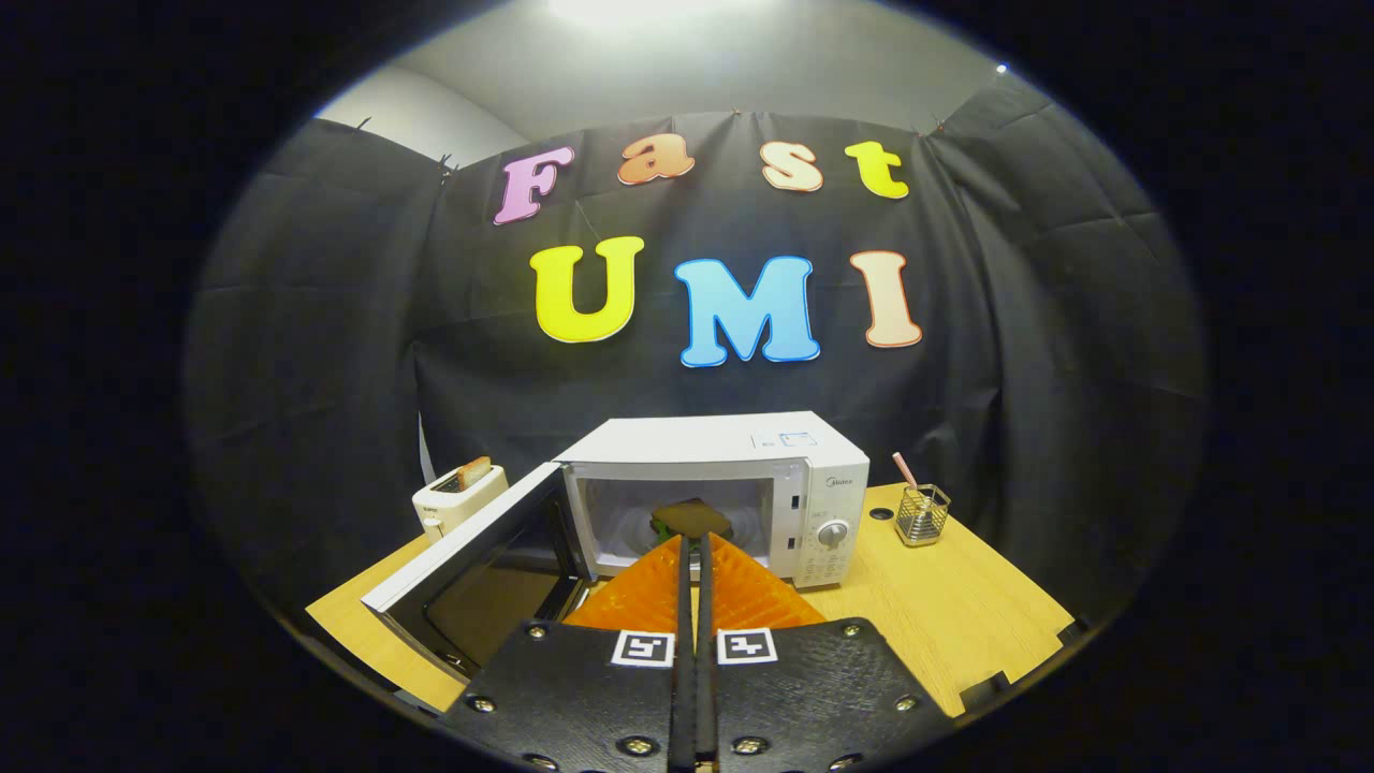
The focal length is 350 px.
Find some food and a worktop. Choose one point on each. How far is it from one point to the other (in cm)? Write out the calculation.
Food: pixel (690, 521), depth ≈ 54.2 cm
Worktop: pixel (945, 601), depth ≈ 31.5 cm
Gap in the image plane ≈ 37.0 cm
Depth gap = 54.2 − 31.5 = 22.7 cm
Total distance = √(gap in the image plane² + depth gap²) = √(37.0² + 22.7²) = 43.4 cm
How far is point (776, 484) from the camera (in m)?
0.408
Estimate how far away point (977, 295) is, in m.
0.680
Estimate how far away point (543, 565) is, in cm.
35.3
